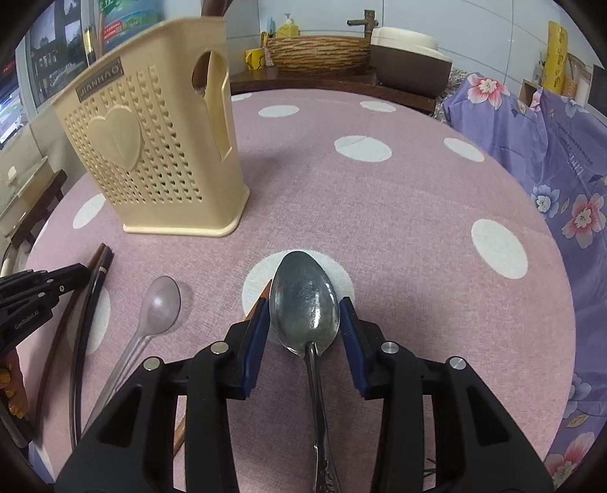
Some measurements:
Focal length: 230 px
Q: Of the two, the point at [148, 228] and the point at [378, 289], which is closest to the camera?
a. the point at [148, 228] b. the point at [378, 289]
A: b
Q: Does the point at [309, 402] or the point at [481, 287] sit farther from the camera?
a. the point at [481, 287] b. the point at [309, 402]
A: a
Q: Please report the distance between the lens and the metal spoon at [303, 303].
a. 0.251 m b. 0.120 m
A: b
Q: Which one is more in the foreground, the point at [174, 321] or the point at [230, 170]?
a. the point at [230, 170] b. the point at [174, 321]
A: b
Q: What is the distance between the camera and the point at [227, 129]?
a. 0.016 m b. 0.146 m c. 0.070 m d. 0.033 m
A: b
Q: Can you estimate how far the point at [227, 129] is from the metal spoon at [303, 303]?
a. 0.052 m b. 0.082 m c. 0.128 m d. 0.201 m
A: c
